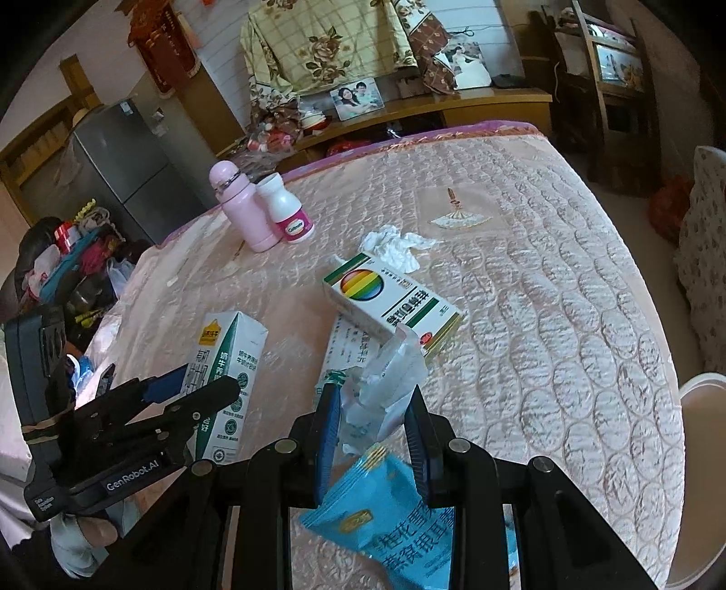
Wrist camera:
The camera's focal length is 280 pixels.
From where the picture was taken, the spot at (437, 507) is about 0.07 metres away.
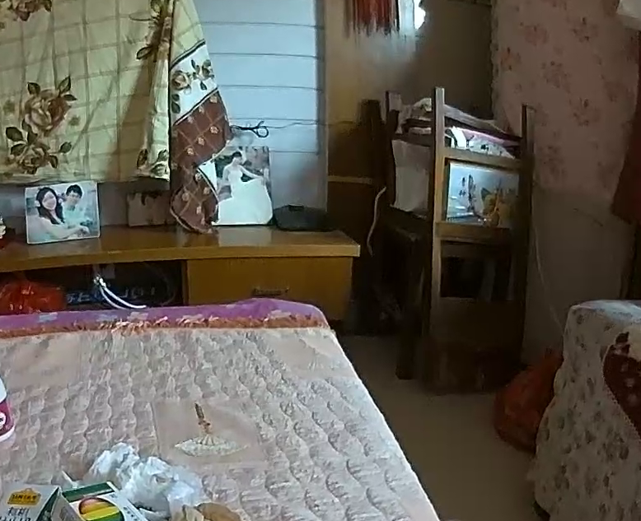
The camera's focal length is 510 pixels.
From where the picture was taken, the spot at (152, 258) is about 1.47 metres away.
